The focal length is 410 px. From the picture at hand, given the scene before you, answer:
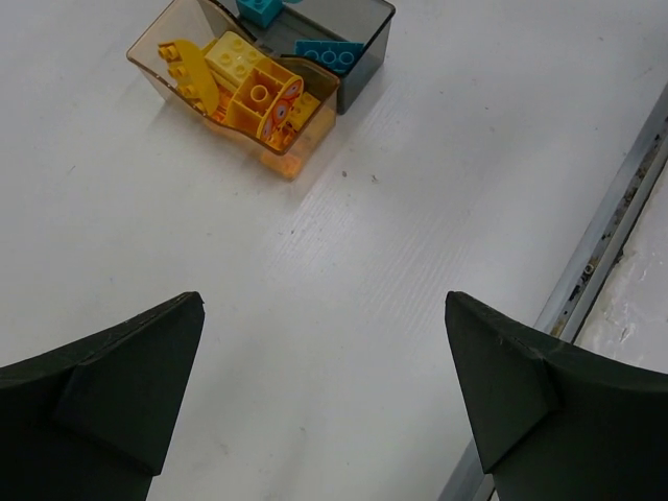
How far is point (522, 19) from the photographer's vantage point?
1.317 feet

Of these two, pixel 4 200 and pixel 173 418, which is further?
pixel 4 200

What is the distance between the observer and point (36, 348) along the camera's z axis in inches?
13.40

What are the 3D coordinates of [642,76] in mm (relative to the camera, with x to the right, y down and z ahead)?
(292, -172, 386)

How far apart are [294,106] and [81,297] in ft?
0.807

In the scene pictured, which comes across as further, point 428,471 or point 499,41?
point 499,41

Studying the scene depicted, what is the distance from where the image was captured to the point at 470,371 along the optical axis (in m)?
0.123

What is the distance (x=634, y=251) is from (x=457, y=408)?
0.676ft

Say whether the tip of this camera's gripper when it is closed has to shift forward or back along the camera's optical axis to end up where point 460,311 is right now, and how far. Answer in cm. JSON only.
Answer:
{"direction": "back", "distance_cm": 1.8}

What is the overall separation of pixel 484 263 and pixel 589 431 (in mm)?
299

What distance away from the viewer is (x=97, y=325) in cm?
34.4

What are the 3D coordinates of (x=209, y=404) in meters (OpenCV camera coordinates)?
(-0.103, 0.120, 0.329)

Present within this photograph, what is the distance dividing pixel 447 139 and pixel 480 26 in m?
0.129

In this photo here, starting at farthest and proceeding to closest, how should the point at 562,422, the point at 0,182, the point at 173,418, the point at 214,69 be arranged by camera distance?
the point at 0,182
the point at 214,69
the point at 173,418
the point at 562,422

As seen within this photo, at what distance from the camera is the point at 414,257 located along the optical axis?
0.352 metres

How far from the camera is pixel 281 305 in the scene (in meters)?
0.345

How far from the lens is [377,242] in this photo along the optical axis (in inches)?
14.00

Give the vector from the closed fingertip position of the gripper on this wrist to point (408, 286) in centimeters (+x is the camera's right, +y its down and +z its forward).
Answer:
(6.7, 0.9, 19.8)

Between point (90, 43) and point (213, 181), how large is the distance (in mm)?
199

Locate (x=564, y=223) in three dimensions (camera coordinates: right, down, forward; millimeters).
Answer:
(200, -29, 357)

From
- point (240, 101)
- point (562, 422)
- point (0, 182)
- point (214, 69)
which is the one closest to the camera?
point (562, 422)

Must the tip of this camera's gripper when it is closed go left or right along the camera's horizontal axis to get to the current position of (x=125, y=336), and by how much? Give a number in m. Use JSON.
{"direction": "left", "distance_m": 0.046}

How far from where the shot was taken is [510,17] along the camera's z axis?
402 millimetres

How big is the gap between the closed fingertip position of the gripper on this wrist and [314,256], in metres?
0.206

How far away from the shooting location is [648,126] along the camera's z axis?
1.233 ft

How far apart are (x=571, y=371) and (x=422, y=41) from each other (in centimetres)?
40.0
